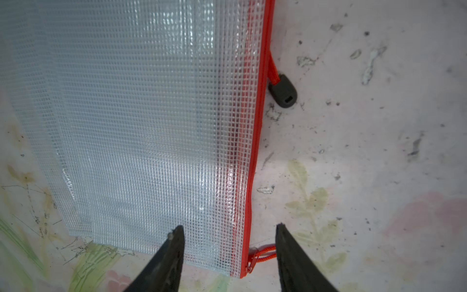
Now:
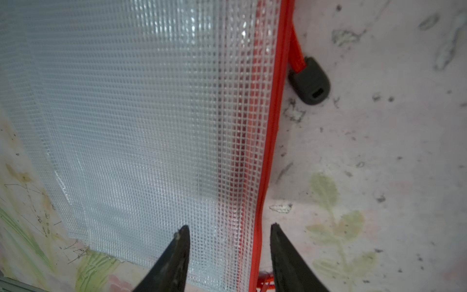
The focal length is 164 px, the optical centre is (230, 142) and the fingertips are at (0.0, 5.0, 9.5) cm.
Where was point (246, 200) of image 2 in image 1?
[239, 182]
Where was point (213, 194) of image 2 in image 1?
[212, 179]
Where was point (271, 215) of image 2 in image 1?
[258, 196]
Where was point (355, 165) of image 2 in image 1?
[318, 152]
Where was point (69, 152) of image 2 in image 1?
[80, 150]
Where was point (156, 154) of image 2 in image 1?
[164, 148]
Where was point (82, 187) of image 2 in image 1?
[89, 182]
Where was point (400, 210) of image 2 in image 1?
[351, 184]
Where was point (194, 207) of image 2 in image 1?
[196, 192]
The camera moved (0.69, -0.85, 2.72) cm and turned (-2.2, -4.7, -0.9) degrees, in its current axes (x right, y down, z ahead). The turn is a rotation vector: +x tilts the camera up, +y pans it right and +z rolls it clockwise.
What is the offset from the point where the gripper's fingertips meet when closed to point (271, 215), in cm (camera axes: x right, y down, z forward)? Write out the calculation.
Match in image 1: (258, 196)
Lens distortion: small
Without the rotation = (258, 196) rotated by (2.2, 4.7, 0.9) degrees = (271, 191)
Disparity in y = 191 − 215 = -24 px
Pixels from centre = 191 − 142 = 49 px
Depth = (focal length × move down − pixels from centre × move ahead) ÷ disparity = (164 × (-0.85) − 49 × 2.72) ÷ (-24) = (-139.4 − 133.28) ÷ (-24) = -272.68 ÷ (-24) = 11.4 cm
Right of the camera ≈ 2.9 cm
Down from the camera ≈ 4.7 cm
From the fingertips = (right, down, depth) − fingertips = (2.9, 4.7, 11.4) − (0.0, 5.0, 9.5) = (2.9, -0.3, 1.9) cm
Would closing now pinch that exact spot? no
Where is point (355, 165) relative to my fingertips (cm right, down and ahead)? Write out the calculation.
Match in image 1: (318, 152)
Lens distortion: small
Without the rotation = (318, 152) rotated by (2.2, 4.7, 0.9) degrees = (336, 148)
Disparity in x = 336 − 355 = -19 px
Pixels from centre = 336 − 230 = 106 px
Depth = (focal length × move right − pixels from centre × move ahead) ÷ disparity = (164 × 0.69 − 106 × 2.72) ÷ (-19) = (113.16 − 288.32) ÷ (-19) = -175.16 ÷ (-19) = 9.2 cm
Right of the camera = (x − centre x) × depth ÷ focal length = (355 − 230) × 9.2 ÷ 164 = 7.0 cm
Down from the camera = (y − centre y) × depth ÷ focal length = (165 − 142) × 9.2 ÷ 164 = 1.3 cm
From the fingertips = (right, down, depth) − fingertips = (7.0, 1.3, 9.2) − (0.0, 5.0, 9.5) = (7.0, -3.7, -0.3) cm
Would closing now pinch that exact spot? no
